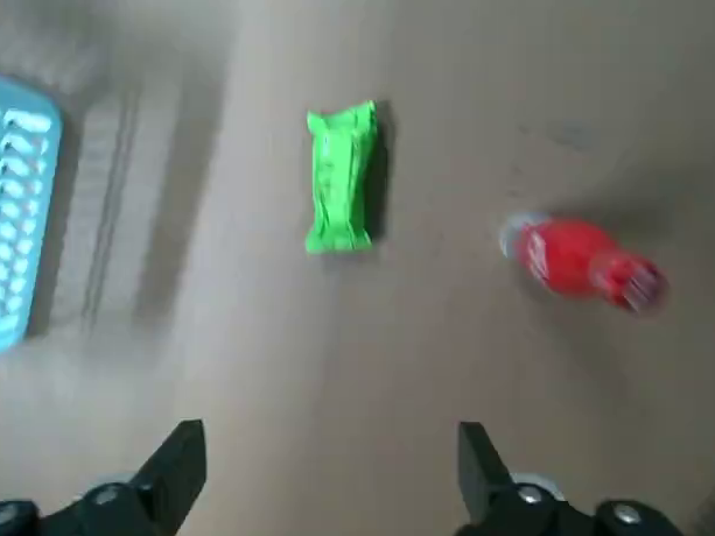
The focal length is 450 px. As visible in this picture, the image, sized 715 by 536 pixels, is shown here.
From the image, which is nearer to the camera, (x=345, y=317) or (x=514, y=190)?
(x=514, y=190)

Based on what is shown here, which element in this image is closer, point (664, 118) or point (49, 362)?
point (664, 118)

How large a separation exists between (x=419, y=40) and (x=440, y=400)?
1.098 feet

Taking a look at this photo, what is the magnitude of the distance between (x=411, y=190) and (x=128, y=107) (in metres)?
0.273

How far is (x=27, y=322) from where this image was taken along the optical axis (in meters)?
0.458

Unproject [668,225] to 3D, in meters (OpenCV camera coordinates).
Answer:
(0.279, -0.038, 0.401)

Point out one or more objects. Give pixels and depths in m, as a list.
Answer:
- light-blue slotted plastic basket [15,209]: 0.388 m
- red cola bottle [574,259]: 0.277 m

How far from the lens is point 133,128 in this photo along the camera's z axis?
0.422 meters

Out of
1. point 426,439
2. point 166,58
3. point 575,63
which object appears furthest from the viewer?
point 426,439

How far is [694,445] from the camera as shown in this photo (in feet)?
1.424

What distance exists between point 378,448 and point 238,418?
14.7 cm

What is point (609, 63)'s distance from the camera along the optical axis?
0.382 m

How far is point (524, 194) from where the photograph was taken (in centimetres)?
40.6

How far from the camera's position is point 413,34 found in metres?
0.390

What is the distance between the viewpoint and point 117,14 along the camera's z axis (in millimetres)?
405

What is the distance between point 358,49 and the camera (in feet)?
1.298

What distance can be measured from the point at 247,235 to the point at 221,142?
89 millimetres

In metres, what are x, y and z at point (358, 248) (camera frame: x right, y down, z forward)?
(0.001, -0.018, 0.426)
